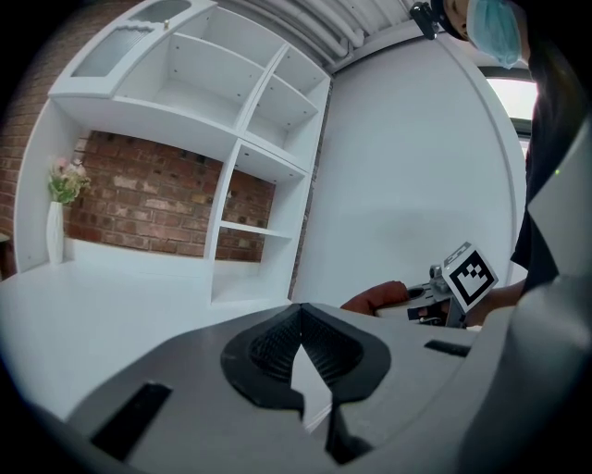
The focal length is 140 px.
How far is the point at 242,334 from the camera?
61 millimetres

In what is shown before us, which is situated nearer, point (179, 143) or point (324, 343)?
point (324, 343)

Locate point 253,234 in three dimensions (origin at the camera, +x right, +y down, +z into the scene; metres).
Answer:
(-0.236, -0.006, 0.736)

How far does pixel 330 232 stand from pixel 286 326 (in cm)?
77.4

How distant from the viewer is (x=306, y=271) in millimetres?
915

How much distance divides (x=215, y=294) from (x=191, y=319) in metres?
0.131

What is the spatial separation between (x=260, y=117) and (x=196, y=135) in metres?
0.397

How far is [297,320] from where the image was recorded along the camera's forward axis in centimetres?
9.6

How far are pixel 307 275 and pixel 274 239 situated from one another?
1.358 feet

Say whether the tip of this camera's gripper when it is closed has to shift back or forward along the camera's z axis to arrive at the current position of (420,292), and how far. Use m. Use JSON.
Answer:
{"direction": "forward", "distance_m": 0.080}

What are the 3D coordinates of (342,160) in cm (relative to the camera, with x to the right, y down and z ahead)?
(29.4, -49.1, 82.4)

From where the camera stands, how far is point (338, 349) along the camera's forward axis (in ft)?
0.214

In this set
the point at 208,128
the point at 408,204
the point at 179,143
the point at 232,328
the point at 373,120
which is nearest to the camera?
the point at 232,328

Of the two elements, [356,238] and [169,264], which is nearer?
[169,264]

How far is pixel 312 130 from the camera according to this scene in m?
0.531

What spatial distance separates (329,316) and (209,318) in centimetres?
37.9

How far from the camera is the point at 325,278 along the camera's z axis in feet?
2.643

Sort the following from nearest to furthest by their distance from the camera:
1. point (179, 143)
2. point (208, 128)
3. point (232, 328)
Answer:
point (232, 328) → point (208, 128) → point (179, 143)

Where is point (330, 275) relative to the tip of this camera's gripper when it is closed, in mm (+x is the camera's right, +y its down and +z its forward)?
(184, 176, 671)

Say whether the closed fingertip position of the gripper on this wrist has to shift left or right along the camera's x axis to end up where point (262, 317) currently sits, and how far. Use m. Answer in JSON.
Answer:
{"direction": "left", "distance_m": 0.031}

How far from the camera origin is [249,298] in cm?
44.8

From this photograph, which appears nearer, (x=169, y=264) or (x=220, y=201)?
(x=220, y=201)

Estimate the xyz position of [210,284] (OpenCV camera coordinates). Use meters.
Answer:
(-0.248, 0.139, 0.349)

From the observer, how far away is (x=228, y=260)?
666 mm

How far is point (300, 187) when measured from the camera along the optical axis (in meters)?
0.528

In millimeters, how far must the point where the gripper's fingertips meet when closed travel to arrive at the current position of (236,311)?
365

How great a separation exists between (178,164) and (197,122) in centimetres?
30.9
